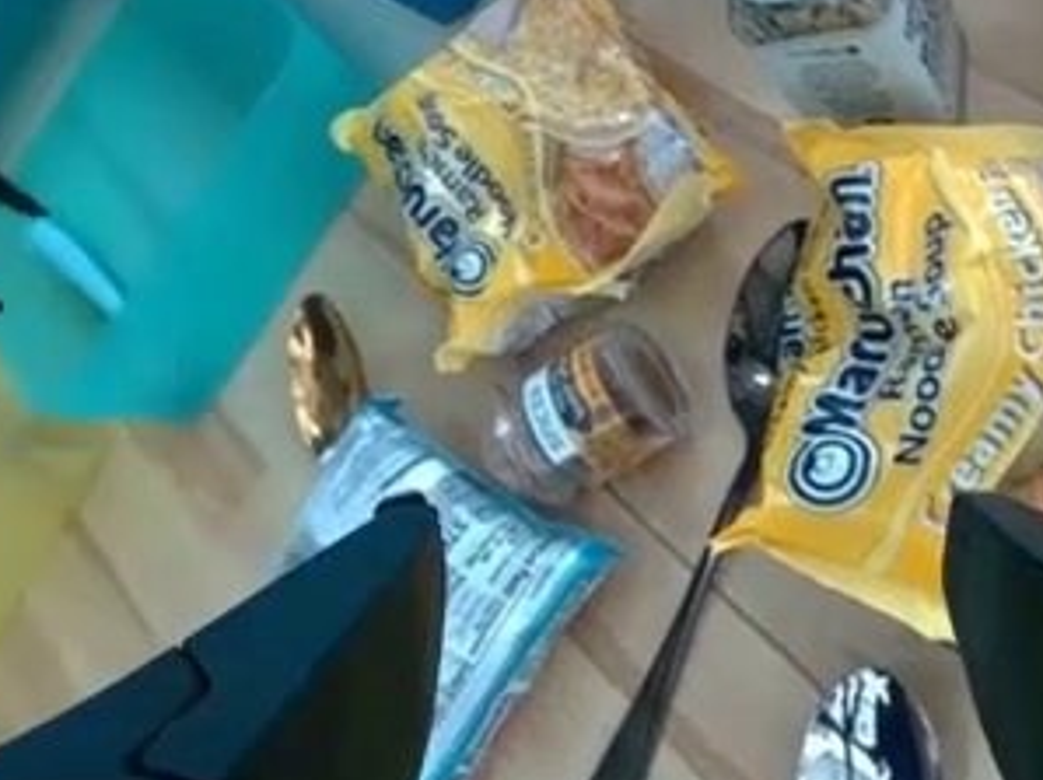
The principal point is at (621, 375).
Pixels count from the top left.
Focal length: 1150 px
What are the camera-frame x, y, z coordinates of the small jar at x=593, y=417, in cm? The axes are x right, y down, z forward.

[-0.6, 1.5, 33.7]

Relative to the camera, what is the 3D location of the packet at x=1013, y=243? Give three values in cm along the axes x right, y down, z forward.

[9.5, -2.9, 27.0]

